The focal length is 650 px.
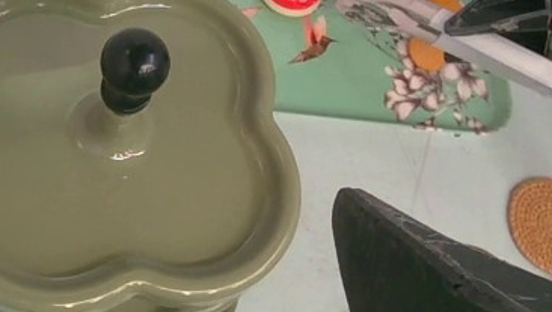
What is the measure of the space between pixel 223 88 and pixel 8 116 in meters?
0.12

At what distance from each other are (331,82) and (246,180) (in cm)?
36.1

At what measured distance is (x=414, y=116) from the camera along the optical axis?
69.8 centimetres

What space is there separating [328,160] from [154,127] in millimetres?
344

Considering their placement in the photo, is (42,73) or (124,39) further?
(42,73)

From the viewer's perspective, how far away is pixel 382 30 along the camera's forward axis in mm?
723

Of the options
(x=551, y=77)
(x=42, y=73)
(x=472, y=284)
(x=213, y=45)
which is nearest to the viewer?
(x=472, y=284)

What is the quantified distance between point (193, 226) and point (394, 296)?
0.20m

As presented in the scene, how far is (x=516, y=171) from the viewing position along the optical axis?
2.369 feet

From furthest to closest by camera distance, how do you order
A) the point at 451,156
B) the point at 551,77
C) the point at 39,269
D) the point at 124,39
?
the point at 451,156
the point at 551,77
the point at 39,269
the point at 124,39

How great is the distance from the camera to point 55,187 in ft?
0.97

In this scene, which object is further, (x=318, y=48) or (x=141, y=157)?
(x=318, y=48)

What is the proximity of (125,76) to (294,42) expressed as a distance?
43.5 centimetres

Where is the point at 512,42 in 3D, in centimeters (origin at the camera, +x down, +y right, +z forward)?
(-10.0, 20.0, 60.6)

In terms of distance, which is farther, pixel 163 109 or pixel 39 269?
pixel 163 109

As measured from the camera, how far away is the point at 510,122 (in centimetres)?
74.1

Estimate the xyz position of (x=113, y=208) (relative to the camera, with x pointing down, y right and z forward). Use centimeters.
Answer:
(2.5, -7.8, 30.3)

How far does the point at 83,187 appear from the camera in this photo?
30.1cm

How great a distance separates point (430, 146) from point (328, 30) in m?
0.16

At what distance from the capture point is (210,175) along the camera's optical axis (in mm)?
328

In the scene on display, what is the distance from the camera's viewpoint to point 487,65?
62.0 cm

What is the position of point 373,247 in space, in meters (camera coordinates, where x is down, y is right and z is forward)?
(0.017, 0.018, 0.131)

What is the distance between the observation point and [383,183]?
664 mm
